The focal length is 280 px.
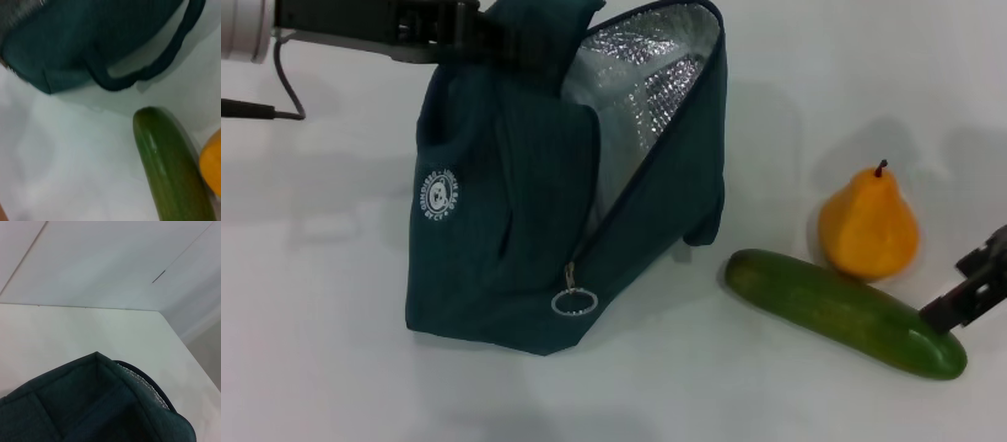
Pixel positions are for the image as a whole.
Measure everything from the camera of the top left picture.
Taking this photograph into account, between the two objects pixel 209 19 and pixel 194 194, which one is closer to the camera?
pixel 194 194

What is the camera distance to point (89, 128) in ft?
1.137

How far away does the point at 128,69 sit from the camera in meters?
0.345

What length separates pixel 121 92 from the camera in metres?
0.341

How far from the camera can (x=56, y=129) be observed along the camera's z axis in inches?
14.47

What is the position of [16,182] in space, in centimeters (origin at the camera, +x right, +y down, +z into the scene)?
(-12.1, 9.4, 36.7)

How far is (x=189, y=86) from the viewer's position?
0.304 meters

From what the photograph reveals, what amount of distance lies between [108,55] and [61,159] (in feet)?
0.540

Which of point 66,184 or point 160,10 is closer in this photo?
point 160,10

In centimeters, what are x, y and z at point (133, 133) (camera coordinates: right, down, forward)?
(2.6, 2.7, 32.0)

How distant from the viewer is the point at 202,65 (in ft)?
0.998

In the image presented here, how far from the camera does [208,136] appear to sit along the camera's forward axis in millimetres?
281

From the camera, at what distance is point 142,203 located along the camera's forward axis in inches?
11.61

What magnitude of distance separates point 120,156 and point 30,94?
0.564 feet

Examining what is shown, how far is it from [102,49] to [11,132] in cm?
22.9

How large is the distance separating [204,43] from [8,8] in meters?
0.205

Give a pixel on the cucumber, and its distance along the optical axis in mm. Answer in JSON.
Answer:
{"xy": [171, 165], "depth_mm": 252}
